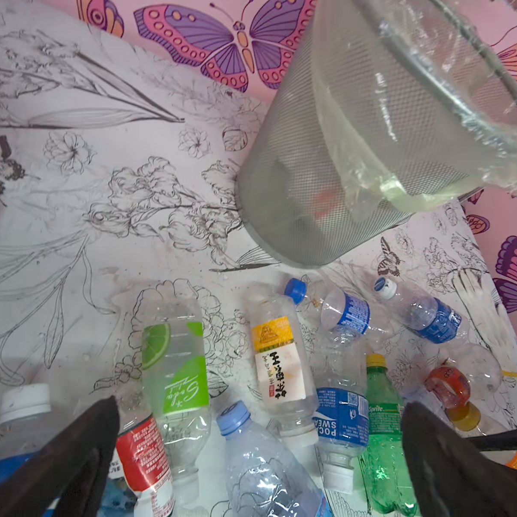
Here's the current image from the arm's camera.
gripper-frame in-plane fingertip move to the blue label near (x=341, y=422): Right by 0.09 m, down by 0.20 m
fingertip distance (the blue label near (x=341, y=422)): 0.26 m
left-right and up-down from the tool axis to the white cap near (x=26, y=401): Left by 0.18 m, down by 0.10 m
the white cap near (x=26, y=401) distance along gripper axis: 0.08 m
